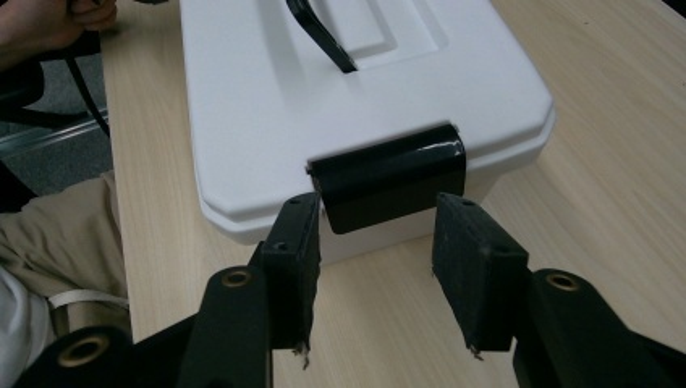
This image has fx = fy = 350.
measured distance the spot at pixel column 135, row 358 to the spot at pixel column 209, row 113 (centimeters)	13.8
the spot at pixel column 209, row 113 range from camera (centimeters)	17.5
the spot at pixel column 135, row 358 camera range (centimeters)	5.8
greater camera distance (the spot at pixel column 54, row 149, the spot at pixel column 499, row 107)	spot at pixel column 54, row 149
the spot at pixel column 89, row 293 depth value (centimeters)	38.0
